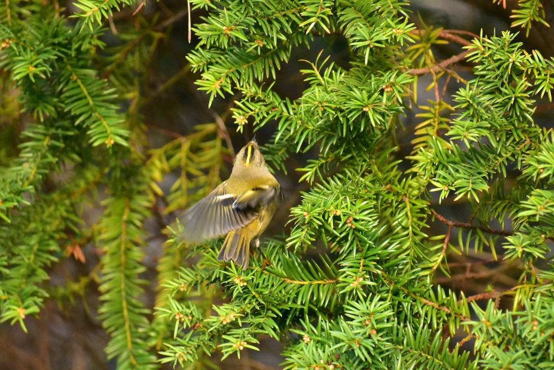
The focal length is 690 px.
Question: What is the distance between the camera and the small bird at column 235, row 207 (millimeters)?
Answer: Approximately 448 millimeters

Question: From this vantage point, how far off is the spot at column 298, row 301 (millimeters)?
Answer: Approximately 347 millimeters

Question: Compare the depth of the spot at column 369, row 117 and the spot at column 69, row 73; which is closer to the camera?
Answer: The spot at column 369, row 117

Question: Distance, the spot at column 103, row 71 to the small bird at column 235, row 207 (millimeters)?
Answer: Approximately 132 millimeters

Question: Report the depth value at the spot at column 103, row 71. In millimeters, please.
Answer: Approximately 471 millimeters

